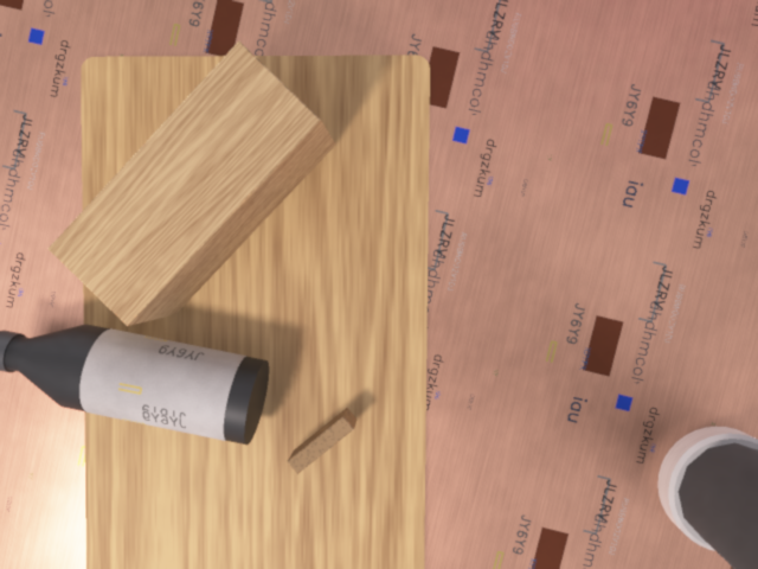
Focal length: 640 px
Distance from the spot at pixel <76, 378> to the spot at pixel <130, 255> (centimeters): 10.3 centimetres
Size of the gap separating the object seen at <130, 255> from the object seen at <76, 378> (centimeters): 1.6 centimetres
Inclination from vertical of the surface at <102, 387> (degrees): 84 deg
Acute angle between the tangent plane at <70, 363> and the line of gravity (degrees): 74 deg
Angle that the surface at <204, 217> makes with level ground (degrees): 0 deg
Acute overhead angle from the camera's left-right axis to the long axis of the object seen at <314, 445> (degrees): 39 deg
